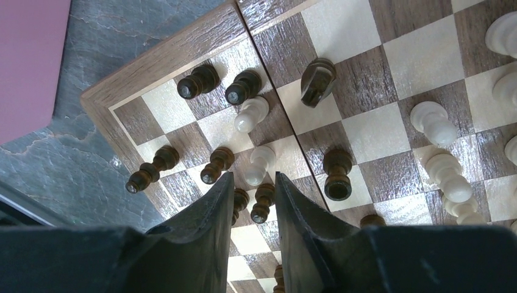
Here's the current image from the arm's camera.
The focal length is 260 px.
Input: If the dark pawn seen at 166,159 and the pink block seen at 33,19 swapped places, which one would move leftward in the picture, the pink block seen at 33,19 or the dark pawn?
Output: The dark pawn.
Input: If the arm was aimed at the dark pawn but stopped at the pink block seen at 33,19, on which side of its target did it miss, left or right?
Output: Left.
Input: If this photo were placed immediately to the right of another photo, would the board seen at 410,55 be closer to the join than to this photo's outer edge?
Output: No.
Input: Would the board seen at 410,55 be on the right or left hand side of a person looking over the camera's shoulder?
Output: Right.
